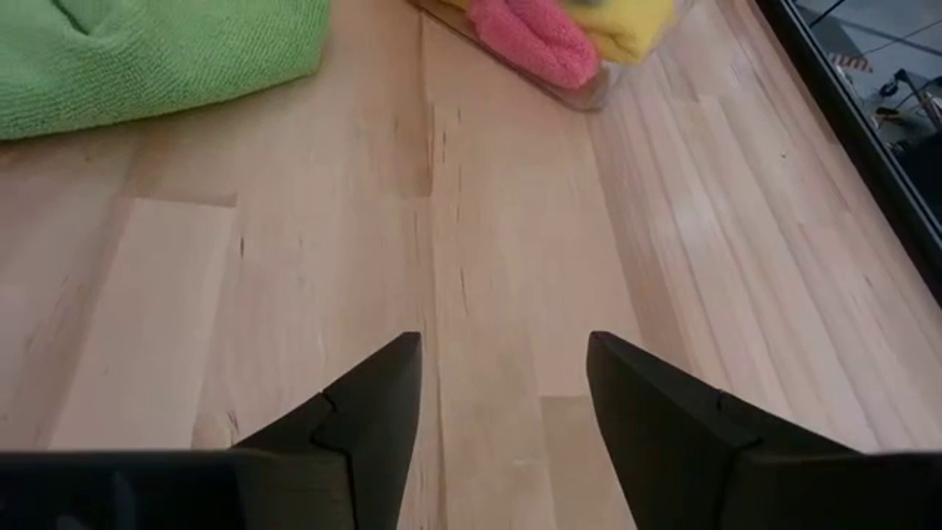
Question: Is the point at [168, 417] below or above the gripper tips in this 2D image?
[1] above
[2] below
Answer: [2]

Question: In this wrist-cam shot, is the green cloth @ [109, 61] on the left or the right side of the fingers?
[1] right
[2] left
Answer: [2]

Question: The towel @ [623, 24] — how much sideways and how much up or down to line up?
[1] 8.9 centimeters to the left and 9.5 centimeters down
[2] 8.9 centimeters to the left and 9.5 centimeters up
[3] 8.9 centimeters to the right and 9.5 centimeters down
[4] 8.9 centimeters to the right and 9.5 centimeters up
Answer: [4]

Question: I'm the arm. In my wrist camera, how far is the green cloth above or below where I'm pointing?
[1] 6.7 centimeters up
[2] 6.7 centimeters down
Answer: [1]

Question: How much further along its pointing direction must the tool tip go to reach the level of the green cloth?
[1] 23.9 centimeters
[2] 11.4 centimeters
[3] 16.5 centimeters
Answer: [2]

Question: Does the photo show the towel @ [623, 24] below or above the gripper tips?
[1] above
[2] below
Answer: [1]

